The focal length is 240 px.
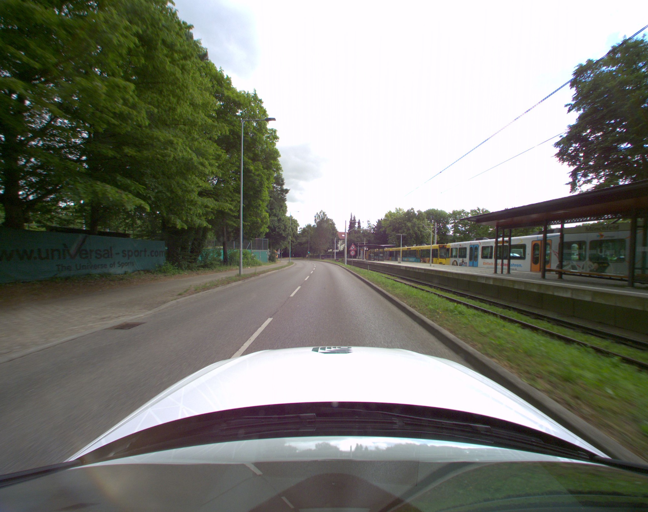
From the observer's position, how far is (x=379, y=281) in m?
11.9

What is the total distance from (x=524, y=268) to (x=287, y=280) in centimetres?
1642

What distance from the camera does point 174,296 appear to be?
27.8 feet

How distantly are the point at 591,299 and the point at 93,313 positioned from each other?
14.1 metres

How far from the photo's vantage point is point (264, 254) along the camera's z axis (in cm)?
3993

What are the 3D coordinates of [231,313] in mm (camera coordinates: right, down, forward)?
(-2564, 1549, 6435)

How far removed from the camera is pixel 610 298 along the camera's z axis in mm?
6916

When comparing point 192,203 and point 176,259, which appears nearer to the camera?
point 192,203

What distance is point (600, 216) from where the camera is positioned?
9300 mm

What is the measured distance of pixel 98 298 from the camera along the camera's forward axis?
7.80 m

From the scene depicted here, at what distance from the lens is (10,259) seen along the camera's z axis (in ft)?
26.8

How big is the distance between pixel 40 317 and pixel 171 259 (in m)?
16.2

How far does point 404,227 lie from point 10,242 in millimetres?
64707

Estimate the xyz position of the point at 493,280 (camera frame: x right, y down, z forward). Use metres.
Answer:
(7.92, 1.23, 11.62)

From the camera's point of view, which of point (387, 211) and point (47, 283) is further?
point (387, 211)

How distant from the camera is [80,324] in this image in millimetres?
5321

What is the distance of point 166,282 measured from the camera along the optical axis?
1185 centimetres

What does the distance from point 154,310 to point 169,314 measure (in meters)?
0.77

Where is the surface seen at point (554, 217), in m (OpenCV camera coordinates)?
(10.37, -1.67, 11.12)

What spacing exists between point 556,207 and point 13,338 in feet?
52.9

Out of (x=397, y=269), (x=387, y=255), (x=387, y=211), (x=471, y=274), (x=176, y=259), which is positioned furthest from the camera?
(x=387, y=211)

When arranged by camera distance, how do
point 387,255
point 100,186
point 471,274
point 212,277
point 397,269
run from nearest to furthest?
point 100,186 < point 471,274 < point 212,277 < point 397,269 < point 387,255

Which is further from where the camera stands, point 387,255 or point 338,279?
point 387,255
